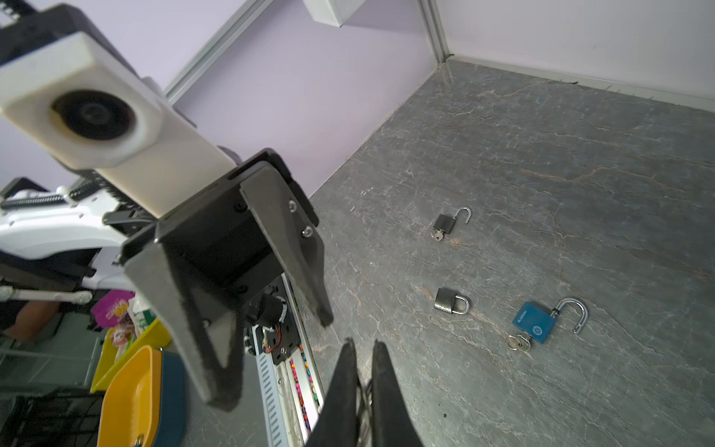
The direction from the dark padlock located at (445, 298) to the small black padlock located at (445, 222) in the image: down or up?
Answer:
Up.
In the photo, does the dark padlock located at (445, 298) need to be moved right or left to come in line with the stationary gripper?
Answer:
Left.
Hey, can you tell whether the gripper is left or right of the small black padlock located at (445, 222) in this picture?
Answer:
Left.
